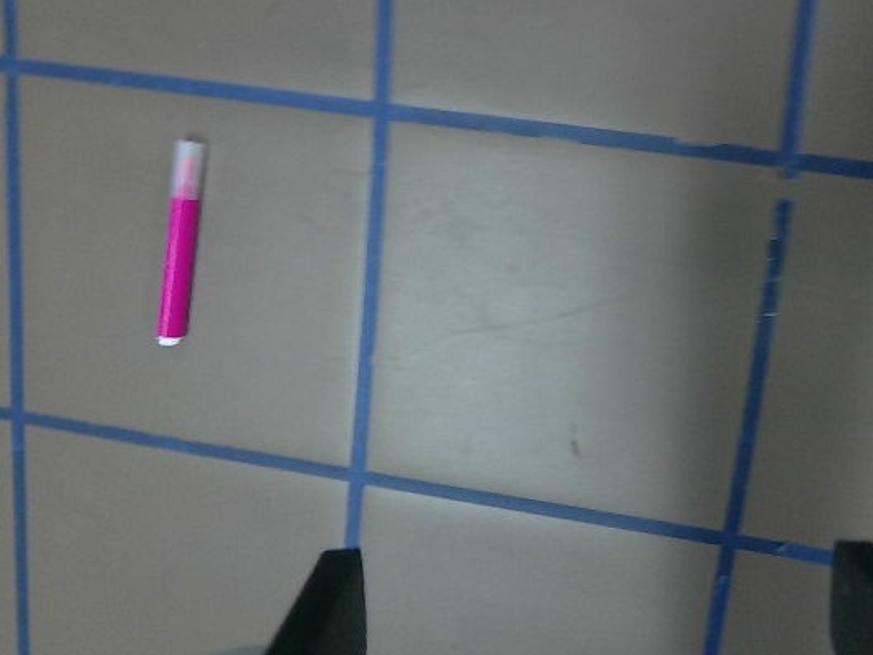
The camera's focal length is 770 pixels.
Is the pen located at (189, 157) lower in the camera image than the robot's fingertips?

No.

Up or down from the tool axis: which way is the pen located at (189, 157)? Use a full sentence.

In the gripper's own frame, the vertical direction toward the pen located at (189, 157) is up.

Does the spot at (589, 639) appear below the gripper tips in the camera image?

Yes.

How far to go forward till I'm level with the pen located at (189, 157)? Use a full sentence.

Along the tool axis, the pen located at (189, 157) sits beyond the tool tip by 32.8 centimetres.

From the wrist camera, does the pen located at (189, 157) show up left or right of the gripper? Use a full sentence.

With respect to the fingers, the pen located at (189, 157) is located on the left.

